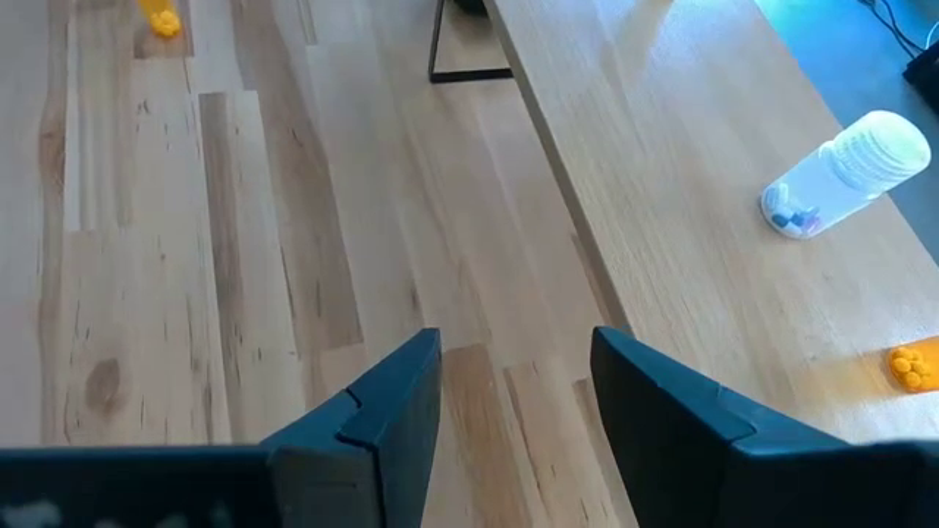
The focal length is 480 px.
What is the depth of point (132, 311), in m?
0.300
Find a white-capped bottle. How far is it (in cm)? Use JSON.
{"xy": [875, 154], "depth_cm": 19.8}
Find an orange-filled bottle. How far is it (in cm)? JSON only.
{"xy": [914, 357], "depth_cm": 21.8}
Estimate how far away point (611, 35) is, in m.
0.283
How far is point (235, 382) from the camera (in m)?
0.296
